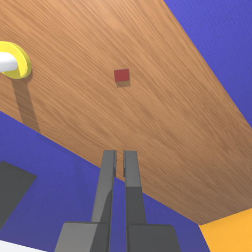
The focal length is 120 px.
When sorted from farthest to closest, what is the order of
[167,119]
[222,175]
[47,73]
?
[222,175] → [167,119] → [47,73]

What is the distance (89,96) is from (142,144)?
10.78 inches

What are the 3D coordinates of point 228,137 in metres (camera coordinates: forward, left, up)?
(0.484, -0.390, -0.043)

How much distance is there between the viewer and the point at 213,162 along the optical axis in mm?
553

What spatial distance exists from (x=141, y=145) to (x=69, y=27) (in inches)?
16.90

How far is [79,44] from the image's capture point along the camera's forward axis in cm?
30.7

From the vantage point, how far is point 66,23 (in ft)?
0.93

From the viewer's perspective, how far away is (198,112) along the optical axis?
0.42 meters

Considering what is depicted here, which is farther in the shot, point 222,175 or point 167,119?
point 222,175

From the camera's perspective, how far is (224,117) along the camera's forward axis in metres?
0.44

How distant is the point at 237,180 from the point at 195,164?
267 mm

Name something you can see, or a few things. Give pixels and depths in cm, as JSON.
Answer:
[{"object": "block", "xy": [121, 74], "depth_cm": 33.3}]

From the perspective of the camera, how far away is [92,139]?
0.47 m

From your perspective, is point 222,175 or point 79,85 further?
point 222,175

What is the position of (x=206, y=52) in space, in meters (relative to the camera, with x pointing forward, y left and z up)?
(0.869, -0.551, 0.513)

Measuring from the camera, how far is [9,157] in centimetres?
129.6

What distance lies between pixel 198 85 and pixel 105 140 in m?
0.36

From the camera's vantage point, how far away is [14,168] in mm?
1345
